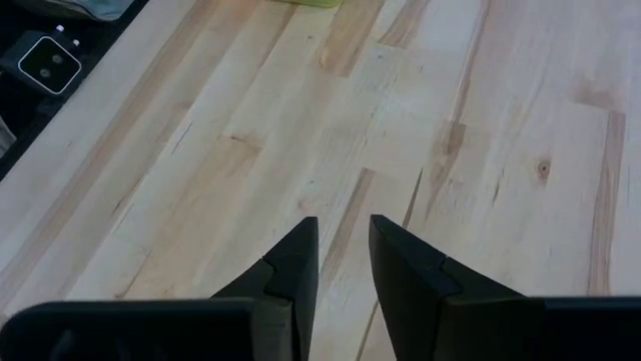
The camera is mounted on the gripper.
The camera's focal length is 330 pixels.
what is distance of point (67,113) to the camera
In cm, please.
~33.2 cm
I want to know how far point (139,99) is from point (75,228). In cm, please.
~13.5 cm
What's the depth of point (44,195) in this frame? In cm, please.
~29.5 cm
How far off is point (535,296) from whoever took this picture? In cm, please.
~20.8 cm
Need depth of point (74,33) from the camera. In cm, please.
~34.1 cm
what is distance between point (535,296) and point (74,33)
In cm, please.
~47.9 cm
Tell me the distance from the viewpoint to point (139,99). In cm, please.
~32.6 cm
